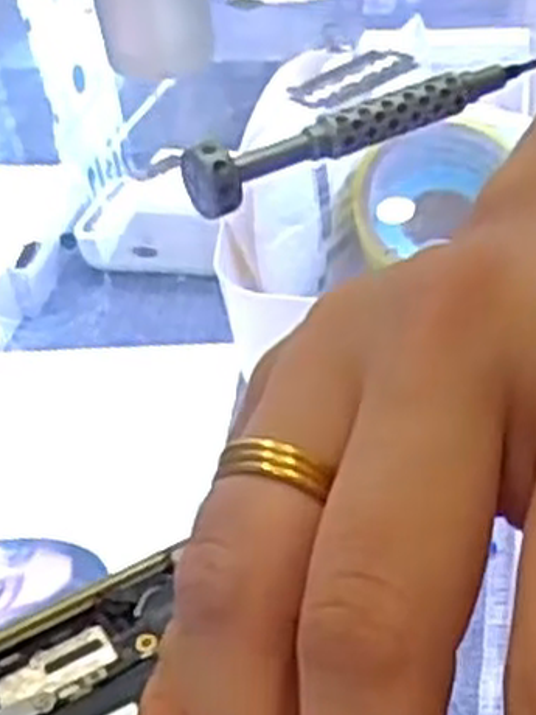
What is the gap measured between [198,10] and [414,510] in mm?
296

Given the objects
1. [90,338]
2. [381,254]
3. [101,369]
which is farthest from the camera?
[90,338]

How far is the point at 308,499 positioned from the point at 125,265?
25.86 inches

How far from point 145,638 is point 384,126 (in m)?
0.170

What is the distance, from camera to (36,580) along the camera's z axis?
517 millimetres

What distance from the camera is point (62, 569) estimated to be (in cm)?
52.0

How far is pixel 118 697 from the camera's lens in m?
0.173

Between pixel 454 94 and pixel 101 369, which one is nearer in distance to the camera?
pixel 454 94

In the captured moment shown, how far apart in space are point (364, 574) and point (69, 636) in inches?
3.25

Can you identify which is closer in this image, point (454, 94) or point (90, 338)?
point (454, 94)

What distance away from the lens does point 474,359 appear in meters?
0.135

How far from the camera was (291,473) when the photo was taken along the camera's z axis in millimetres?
141

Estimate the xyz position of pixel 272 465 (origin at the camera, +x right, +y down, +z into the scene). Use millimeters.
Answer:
(1, 14, 142)

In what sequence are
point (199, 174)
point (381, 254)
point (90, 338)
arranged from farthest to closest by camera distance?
point (90, 338), point (381, 254), point (199, 174)

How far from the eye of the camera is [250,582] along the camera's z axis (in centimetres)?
13.5

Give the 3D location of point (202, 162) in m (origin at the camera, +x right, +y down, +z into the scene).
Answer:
(-0.015, -0.047, 0.286)

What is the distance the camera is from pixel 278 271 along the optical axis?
0.634m

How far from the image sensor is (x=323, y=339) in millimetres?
152

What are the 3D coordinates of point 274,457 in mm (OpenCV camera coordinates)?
(1, 13, 142)

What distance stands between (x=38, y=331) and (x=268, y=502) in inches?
25.05

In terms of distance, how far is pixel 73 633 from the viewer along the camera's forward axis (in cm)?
18.9

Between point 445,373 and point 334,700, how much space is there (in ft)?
0.132

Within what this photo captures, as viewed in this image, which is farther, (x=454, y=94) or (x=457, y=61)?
(x=457, y=61)
